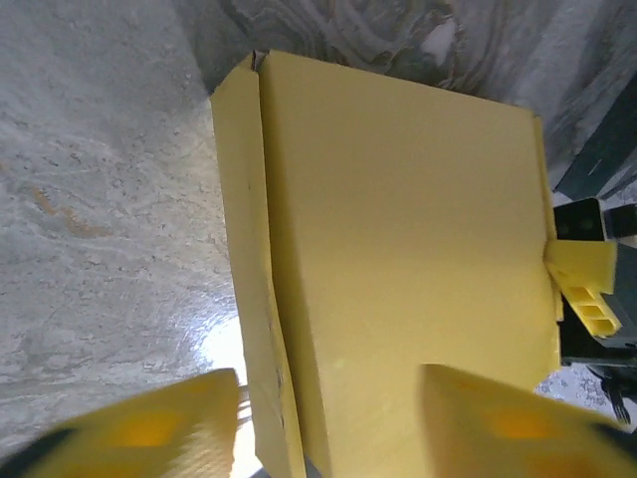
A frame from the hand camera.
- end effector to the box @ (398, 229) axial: 6.3 cm.
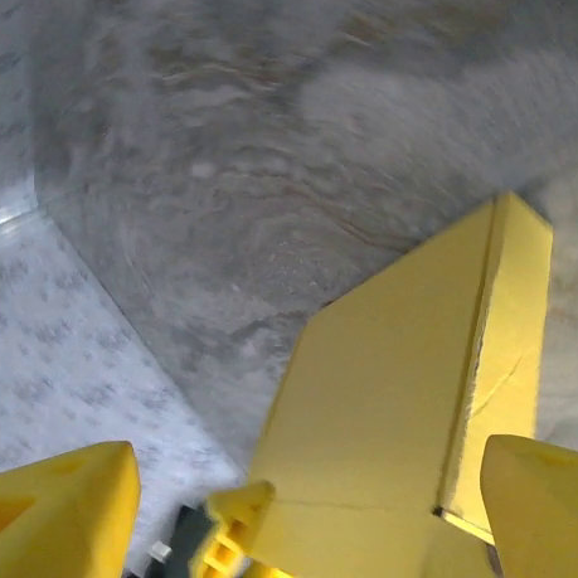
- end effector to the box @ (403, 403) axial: 9.0 cm.
